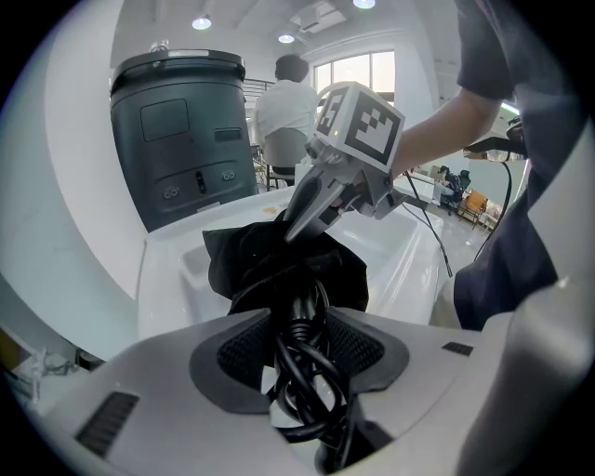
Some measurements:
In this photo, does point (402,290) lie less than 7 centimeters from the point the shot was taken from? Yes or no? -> no
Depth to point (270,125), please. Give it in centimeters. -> 78 centimeters
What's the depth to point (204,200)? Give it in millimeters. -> 488 millimeters
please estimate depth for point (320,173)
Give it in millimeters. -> 165 millimeters
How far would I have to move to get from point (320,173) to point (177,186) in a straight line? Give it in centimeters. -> 52 centimeters
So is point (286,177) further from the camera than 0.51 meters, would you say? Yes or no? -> yes
